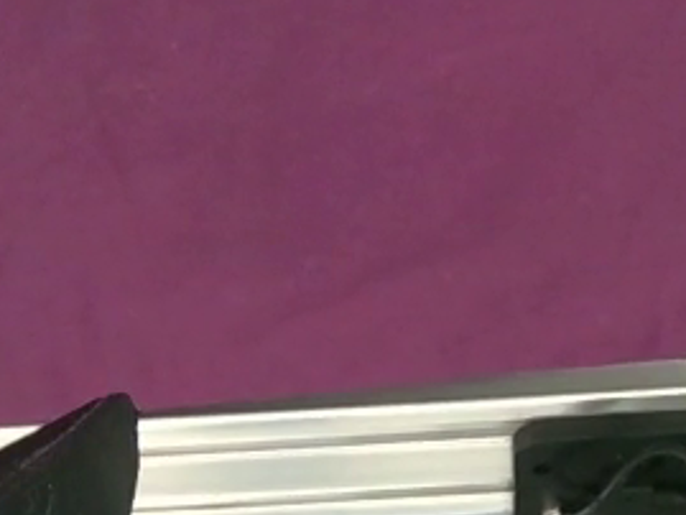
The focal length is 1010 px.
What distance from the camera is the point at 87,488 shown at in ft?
0.43

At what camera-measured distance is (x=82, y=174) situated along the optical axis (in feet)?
0.96

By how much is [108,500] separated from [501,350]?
0.20 m

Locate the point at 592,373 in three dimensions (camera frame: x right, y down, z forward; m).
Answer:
(0.085, 0.039, 0.334)

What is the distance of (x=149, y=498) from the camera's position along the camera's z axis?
375mm

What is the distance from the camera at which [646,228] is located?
0.965ft

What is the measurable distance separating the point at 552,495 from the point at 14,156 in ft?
0.69

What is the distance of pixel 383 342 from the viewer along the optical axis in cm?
32.4

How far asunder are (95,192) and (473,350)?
4.98 inches

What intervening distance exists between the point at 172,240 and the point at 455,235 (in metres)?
0.08

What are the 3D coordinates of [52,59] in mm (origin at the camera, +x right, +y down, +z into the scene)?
(-76, -51, 272)

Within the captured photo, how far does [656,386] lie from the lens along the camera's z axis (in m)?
0.34

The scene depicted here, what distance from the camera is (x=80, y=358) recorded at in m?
0.33

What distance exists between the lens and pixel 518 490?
0.35m

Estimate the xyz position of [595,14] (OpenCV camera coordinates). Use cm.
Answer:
(6.5, -6.3, 25.7)

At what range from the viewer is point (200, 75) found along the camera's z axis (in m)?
0.27
